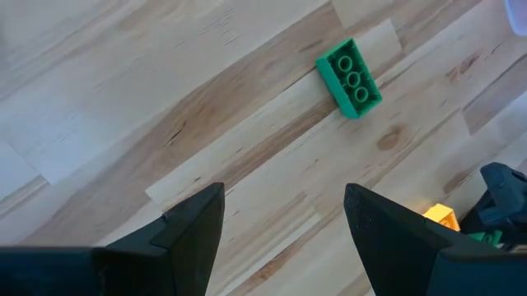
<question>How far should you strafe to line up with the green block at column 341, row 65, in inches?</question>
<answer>Roughly 2.3in to the right.</answer>
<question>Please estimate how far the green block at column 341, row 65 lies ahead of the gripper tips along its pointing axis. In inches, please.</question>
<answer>That'd be 6.1in.</answer>
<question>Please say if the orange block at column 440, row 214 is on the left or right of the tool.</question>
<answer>I'd say right.</answer>
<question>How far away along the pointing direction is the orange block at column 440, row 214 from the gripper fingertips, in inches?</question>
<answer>Roughly 6.4in ahead of the tips.</answer>
